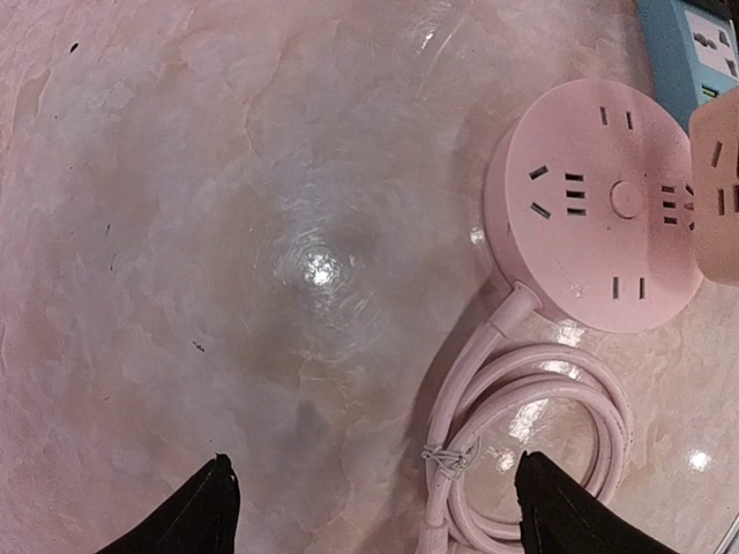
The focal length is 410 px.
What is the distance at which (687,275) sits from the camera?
0.418 feet

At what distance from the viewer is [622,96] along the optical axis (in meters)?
0.129

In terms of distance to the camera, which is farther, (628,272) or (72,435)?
(72,435)

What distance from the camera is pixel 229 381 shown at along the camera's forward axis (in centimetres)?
16.1

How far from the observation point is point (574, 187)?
13.0cm

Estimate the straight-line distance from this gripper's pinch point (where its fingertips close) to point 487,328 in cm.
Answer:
7.5

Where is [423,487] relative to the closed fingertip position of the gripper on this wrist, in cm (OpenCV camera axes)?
(2.1, 3.9, 6.4)

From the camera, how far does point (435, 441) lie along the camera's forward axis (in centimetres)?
14.6

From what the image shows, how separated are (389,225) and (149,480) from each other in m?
0.165

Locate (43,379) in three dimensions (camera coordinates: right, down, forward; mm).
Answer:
(-174, 54, 163)

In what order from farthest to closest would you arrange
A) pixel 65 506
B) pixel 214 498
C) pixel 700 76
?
pixel 65 506 → pixel 700 76 → pixel 214 498

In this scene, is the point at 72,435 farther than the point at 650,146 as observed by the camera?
Yes

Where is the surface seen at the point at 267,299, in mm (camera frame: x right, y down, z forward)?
(-42, 9, 161)

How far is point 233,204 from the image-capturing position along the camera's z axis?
0.163 m

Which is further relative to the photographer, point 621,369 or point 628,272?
point 621,369

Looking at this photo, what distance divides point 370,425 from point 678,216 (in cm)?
15.1

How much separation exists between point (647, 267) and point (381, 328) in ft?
0.349

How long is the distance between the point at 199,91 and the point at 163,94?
2.0 centimetres

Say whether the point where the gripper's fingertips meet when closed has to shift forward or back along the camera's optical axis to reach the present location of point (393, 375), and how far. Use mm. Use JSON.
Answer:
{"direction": "forward", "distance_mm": 65}

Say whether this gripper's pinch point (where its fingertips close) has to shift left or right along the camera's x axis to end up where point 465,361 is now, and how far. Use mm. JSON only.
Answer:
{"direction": "right", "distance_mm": 35}

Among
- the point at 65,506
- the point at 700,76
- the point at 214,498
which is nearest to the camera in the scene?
the point at 214,498

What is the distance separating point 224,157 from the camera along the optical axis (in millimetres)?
163

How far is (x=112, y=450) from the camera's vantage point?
0.161 metres

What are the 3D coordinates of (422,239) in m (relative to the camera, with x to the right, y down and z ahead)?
(0.020, -0.015, 0.161)

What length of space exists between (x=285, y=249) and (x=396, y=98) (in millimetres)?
79

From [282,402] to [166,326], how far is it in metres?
0.060

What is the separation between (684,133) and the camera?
127 mm
